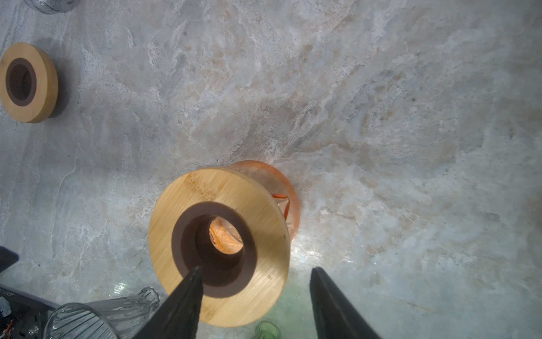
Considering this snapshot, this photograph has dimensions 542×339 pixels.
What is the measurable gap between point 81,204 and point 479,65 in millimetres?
491

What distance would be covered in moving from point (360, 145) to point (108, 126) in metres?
0.320

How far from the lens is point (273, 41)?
202 mm

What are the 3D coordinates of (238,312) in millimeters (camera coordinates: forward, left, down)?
(123, 12, 87)

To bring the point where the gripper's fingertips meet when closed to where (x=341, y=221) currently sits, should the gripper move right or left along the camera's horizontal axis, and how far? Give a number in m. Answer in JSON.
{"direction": "right", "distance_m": 0.089}

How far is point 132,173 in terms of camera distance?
25.9 centimetres

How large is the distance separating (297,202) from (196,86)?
0.567ft

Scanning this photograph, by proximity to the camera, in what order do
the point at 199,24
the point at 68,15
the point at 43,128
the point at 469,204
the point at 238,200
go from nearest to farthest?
the point at 238,200, the point at 469,204, the point at 199,24, the point at 68,15, the point at 43,128

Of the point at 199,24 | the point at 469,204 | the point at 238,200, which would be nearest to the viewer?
the point at 238,200

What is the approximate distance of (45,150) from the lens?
0.975 ft

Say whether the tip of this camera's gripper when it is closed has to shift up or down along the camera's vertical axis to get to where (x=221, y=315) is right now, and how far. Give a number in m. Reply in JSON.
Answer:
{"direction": "down", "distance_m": 0.040}

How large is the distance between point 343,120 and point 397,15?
0.098 m

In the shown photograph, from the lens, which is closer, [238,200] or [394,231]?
[238,200]

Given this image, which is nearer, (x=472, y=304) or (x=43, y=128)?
(x=472, y=304)

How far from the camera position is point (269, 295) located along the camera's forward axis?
0.117 m

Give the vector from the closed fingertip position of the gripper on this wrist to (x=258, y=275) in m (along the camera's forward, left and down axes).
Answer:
(0.023, -0.002, 0.011)

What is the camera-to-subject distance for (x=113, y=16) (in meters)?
0.249

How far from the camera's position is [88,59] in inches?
10.39

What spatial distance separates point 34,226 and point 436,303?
0.562 metres

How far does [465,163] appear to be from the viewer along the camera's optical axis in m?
0.169

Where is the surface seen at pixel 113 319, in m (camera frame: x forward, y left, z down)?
(0.185, 0.140, 0.138)

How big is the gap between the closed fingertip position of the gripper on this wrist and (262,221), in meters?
0.029

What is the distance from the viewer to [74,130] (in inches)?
10.99

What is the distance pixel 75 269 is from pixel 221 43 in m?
0.383

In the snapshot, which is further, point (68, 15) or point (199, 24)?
point (68, 15)

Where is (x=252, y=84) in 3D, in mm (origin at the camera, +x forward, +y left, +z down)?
(211, 6, -89)

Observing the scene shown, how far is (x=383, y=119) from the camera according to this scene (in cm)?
18.3
